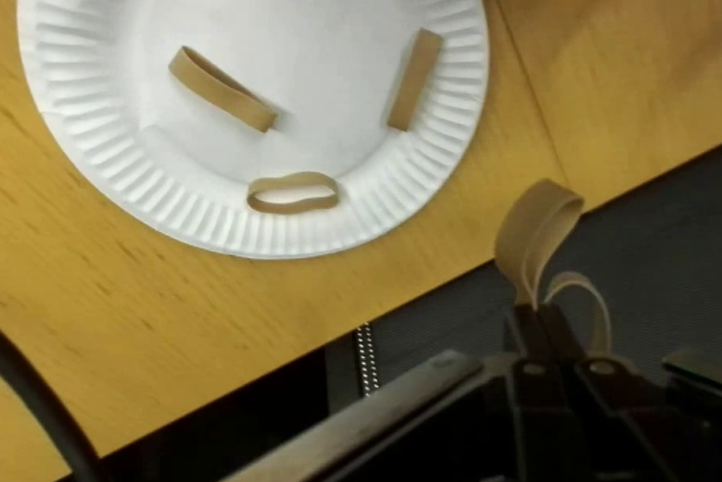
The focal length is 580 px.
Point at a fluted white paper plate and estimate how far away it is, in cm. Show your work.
Location: (94, 131)
Edges: (50, 129), (475, 129)
Span in the image = 475 - 50 = 425 px
True span ≈ 22.2 cm
Distance = focal length * true span / span in the image = 580 * 22.2 / 425 = 30.3 cm
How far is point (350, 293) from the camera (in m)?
0.42
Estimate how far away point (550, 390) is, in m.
0.11
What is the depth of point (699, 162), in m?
0.40
